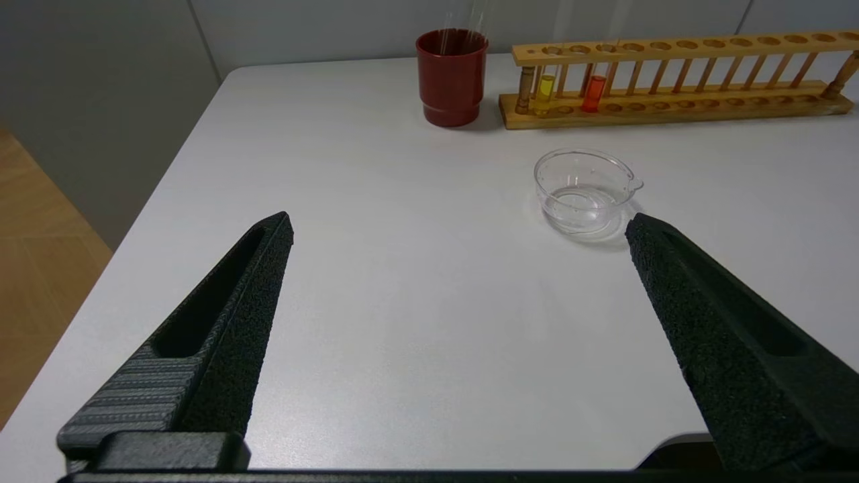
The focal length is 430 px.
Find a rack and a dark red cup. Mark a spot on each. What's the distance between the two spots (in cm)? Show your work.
Rack: at (774, 98), depth: about 51.1 cm
Dark red cup: at (454, 98), depth: about 49.1 cm
Gap across the image: about 38.2 cm
Depth gap = 51.1 - 49.1 = 2.0 cm
Straight-line distance = sqrt(gap across the image^2 + depth gap^2) = sqrt(38.2^2 + 2.0^2) = 38.3 cm
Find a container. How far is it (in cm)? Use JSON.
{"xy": [588, 183], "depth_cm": 43.4}
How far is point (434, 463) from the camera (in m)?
0.258
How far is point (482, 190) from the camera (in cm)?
43.4
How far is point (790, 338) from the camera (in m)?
0.077
